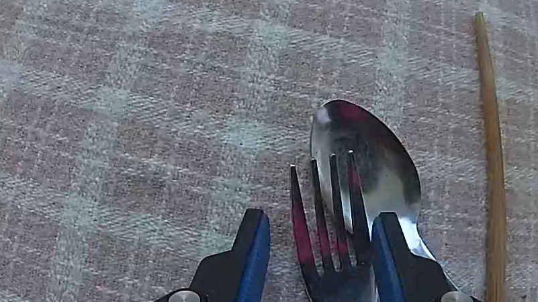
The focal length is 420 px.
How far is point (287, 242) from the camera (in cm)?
12.9
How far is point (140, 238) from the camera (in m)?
0.118
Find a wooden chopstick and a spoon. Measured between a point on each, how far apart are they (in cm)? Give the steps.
Wooden chopstick: at (489, 108), depth: about 15.9 cm
Spoon: at (344, 126), depth: about 13.2 cm
Offset across the image: about 6.2 cm
Depth offset = 15.9 - 13.2 = 2.7 cm
Total distance = sqrt(offset across the image^2 + depth offset^2) = sqrt(6.2^2 + 2.7^2) = 6.8 cm
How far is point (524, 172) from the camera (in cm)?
15.7
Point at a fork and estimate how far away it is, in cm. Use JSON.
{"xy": [340, 292], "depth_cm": 12.2}
